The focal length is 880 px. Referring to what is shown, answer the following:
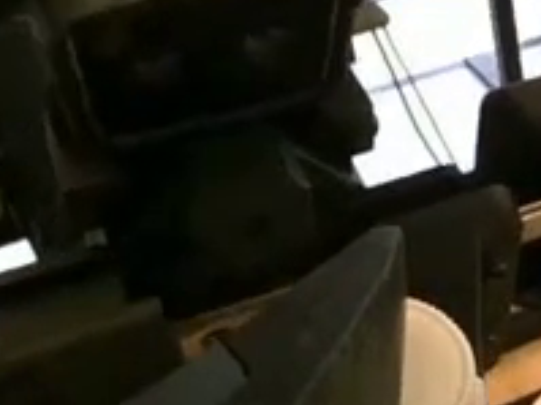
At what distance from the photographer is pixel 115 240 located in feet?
0.55

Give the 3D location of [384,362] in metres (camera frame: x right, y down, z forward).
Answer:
(0.012, 0.016, 0.091)

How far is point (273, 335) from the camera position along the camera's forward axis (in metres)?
0.08

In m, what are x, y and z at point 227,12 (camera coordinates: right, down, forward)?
(-0.006, -0.030, 0.141)

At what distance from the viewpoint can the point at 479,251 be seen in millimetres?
173

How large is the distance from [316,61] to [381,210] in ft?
0.10

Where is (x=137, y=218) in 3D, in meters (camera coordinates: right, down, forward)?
(-0.022, 0.002, 0.166)

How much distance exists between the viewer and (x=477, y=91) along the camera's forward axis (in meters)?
2.83

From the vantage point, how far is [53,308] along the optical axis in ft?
0.53

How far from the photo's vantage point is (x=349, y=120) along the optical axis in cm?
17.9

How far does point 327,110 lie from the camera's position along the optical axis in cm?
17.5

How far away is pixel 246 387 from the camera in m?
0.07

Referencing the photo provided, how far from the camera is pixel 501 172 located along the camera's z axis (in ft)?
0.62
